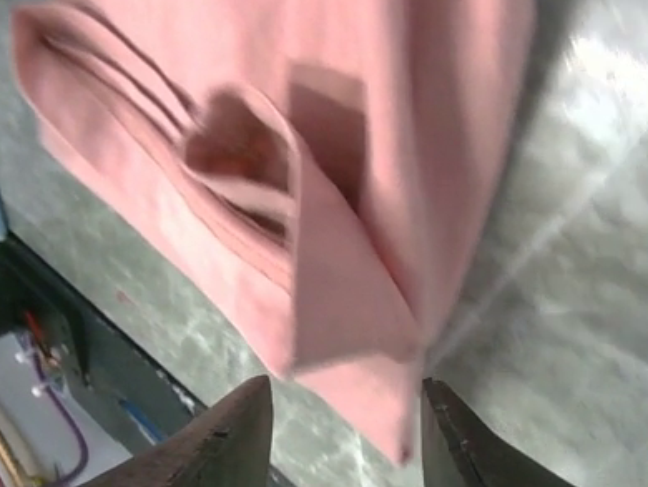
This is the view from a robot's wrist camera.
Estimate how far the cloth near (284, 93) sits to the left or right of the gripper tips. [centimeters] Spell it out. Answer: Left by two centimetres.
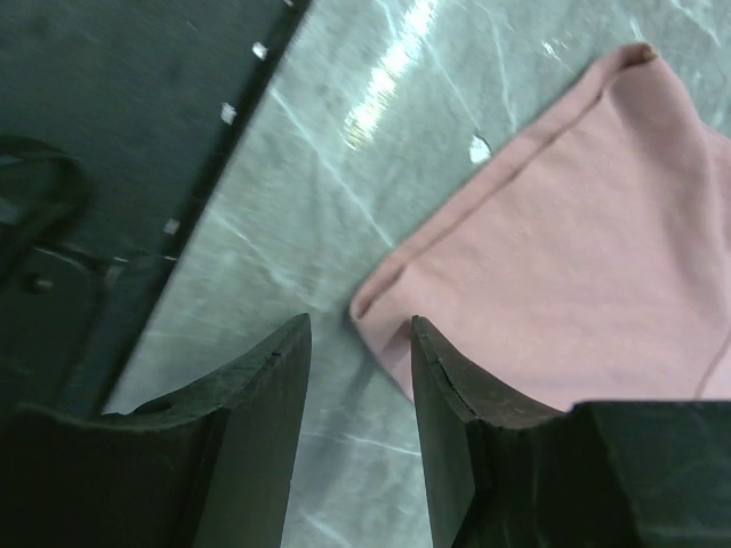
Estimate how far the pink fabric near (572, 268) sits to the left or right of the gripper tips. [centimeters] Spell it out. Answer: Right by nine centimetres.
